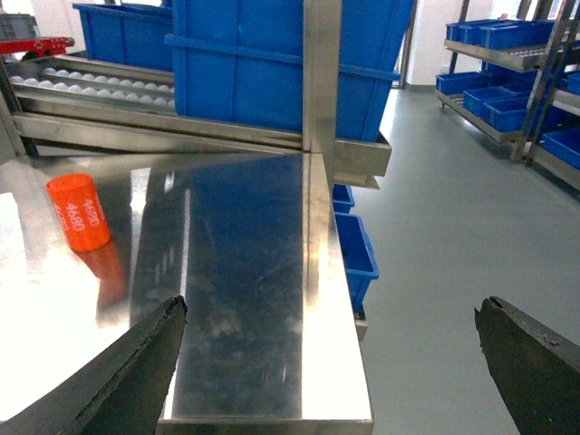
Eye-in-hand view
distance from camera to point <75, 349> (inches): 12
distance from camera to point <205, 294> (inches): 15
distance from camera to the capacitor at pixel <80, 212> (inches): 16
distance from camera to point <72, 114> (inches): 29
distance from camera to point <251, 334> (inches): 13
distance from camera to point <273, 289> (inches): 15
